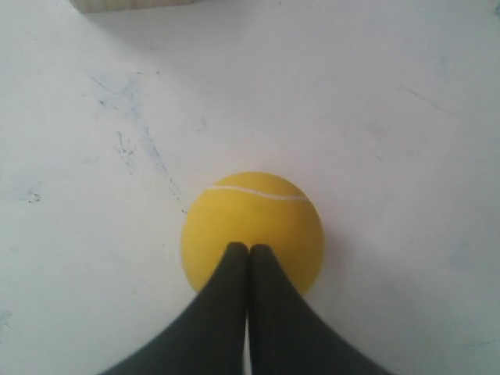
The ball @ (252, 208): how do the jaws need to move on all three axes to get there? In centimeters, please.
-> Right 0.2 cm; up 1.3 cm; forward 2.0 cm
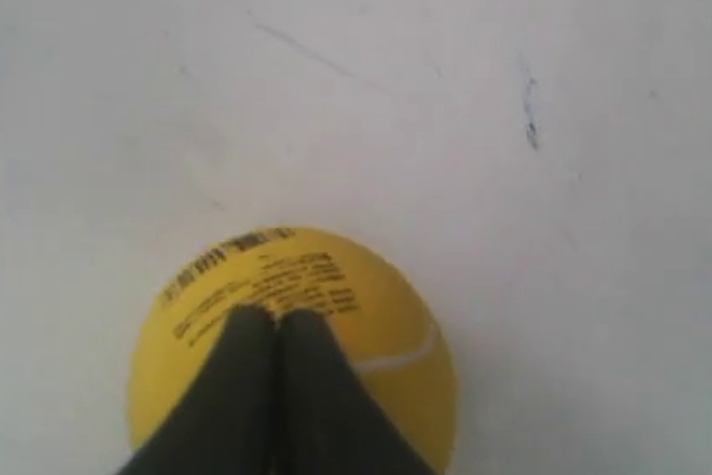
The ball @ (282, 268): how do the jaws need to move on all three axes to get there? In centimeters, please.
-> Right 0.2 cm; up 0.7 cm; forward 1.8 cm
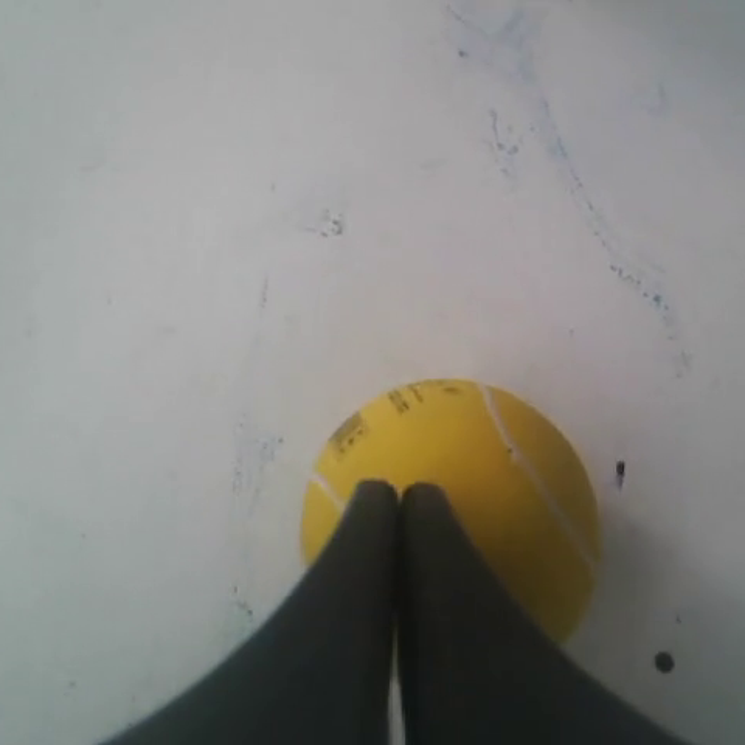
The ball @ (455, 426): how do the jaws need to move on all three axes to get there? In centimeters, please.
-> Right 1.0 cm; up 1.1 cm; forward 1.9 cm
